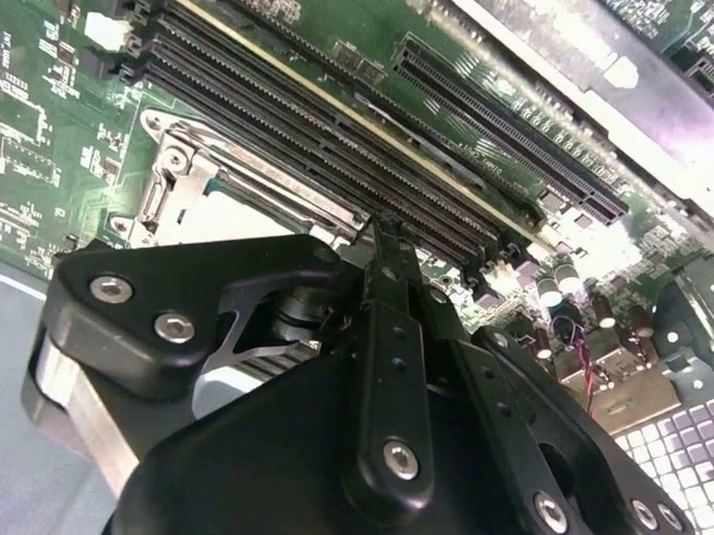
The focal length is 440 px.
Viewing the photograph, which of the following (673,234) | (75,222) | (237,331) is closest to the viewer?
(237,331)

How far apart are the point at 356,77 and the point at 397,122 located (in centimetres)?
1.9

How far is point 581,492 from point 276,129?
13.2 centimetres

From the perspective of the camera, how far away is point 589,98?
0.066 metres

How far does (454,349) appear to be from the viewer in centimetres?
9.6

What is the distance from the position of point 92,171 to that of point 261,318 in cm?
11.5

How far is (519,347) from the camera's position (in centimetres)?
11.8

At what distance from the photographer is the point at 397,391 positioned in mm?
75

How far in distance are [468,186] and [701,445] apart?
0.120m

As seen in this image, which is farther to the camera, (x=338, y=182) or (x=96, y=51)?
(x=338, y=182)

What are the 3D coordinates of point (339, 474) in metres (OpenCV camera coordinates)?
(-0.002, 0.030, 0.064)

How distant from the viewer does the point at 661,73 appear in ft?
0.207

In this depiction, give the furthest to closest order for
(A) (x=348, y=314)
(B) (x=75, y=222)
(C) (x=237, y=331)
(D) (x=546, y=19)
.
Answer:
(B) (x=75, y=222), (A) (x=348, y=314), (C) (x=237, y=331), (D) (x=546, y=19)

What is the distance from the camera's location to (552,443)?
0.306 ft

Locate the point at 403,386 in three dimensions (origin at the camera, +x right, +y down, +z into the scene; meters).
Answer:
(0.008, 0.021, 0.077)

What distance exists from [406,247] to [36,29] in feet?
0.451

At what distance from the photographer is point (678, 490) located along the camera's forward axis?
151 mm

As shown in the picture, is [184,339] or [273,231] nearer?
[184,339]

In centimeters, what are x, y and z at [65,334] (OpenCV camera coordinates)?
(-4.4, 1.1, 6.7)

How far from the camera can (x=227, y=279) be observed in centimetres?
8.6

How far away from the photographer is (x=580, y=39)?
2.43 inches

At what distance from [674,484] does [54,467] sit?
0.235m

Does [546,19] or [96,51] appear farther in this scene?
[96,51]
